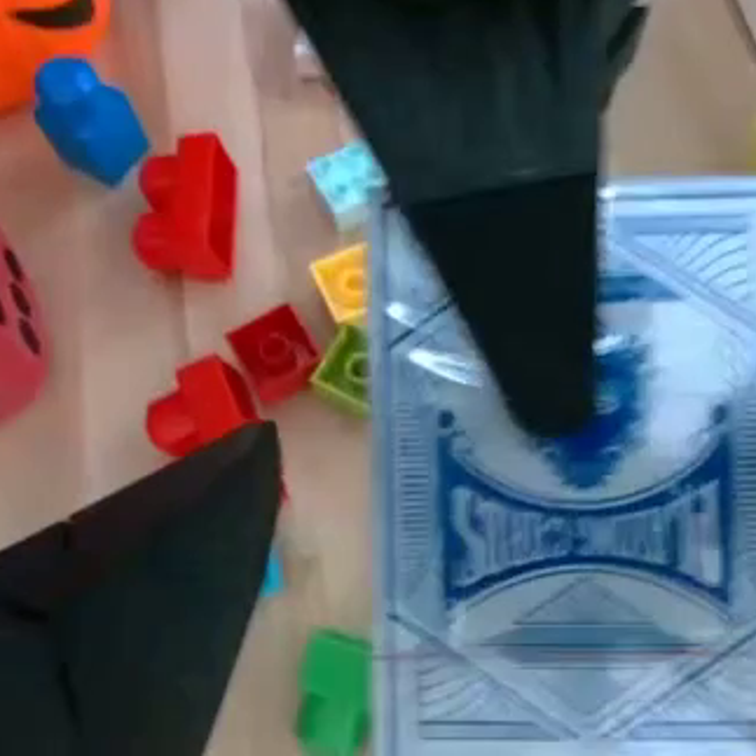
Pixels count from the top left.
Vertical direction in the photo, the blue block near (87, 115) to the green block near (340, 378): down.
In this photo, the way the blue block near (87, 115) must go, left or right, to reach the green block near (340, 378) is right.
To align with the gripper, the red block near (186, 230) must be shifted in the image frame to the right.
